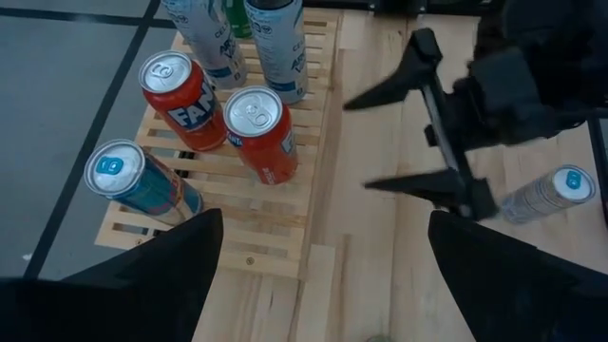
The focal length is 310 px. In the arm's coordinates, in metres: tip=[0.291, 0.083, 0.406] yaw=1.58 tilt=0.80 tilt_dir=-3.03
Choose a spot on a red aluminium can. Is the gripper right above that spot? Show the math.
Red aluminium can: at (178, 91)
Spot straight below the gripper: (340, 299)
Offset right in the picture ≈ -0.148 m
Offset up in the picture ≈ 0.171 m
Picture right, in the arm's axes = (cos(yaw), sin(yaw)) = (cos(1.58), sin(1.58)) = (-0.009, 1.000)
Picture up, in the arm's axes = (-sin(yaw), cos(yaw)) = (-1.000, -0.009)
Move = offset right · picture right + offset up · picture up = -0.148 · (-0.009, 1.000) + 0.171 · (-1.000, -0.009) = (-0.170, -0.150) m
Goal = tip + move = (0.291, 0.083) + (-0.170, -0.150) = (0.121, -0.067) m
Distance to move = √((-0.170)² + (-0.150)²) = 0.227 m
Lined up (within 0.02 m)? 0.227 ≥ 0.02, so no
